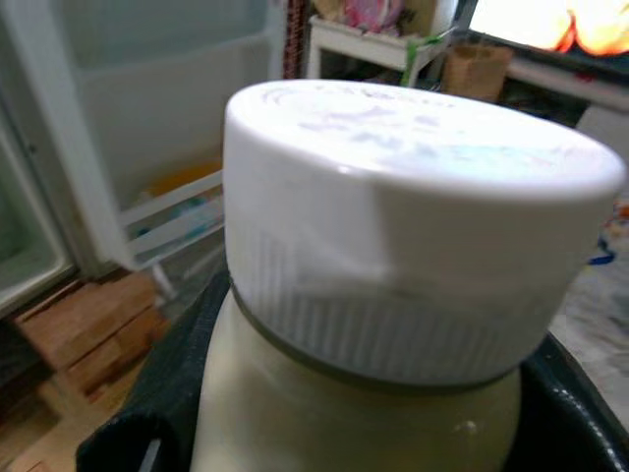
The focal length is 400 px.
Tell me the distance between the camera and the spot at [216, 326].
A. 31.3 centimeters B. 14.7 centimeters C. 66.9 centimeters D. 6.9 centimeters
D.
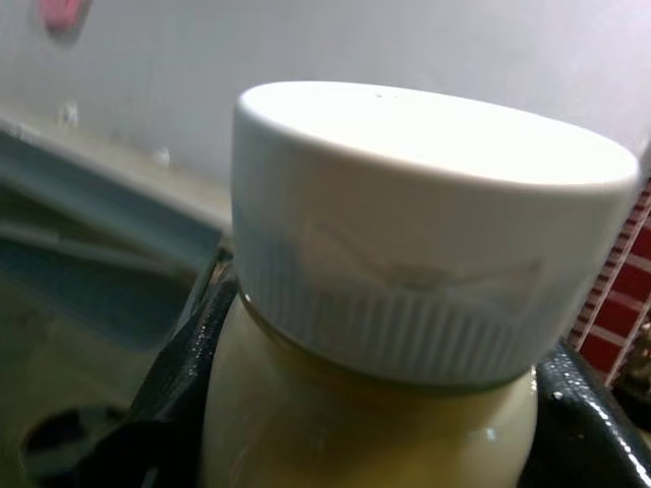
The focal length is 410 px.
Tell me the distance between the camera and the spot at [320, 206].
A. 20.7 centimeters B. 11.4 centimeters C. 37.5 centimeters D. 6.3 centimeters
D.
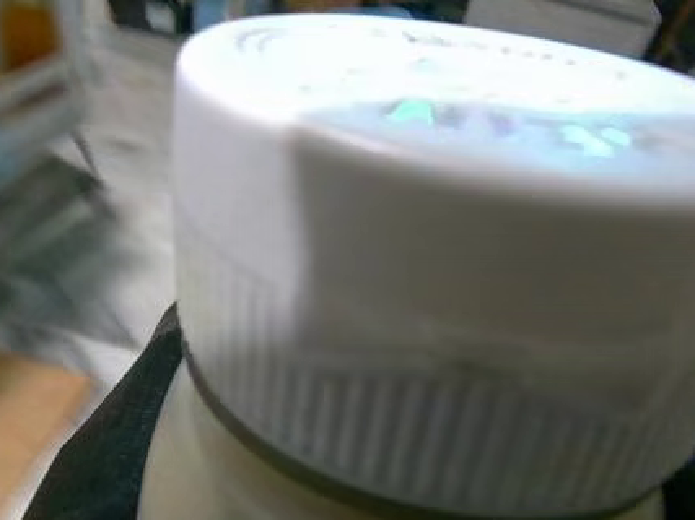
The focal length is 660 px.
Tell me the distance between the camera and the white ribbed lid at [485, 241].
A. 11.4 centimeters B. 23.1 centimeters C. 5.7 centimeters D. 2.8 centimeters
C.
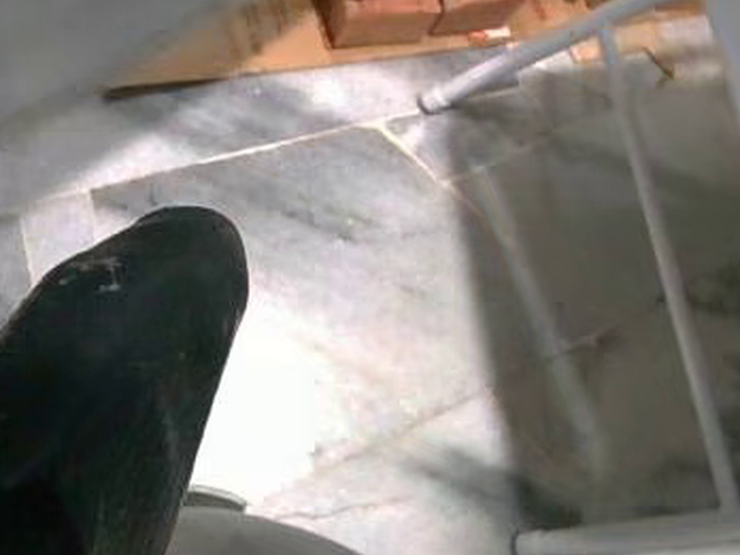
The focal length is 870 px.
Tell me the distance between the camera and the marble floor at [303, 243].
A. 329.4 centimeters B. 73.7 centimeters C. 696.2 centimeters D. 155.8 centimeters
B.
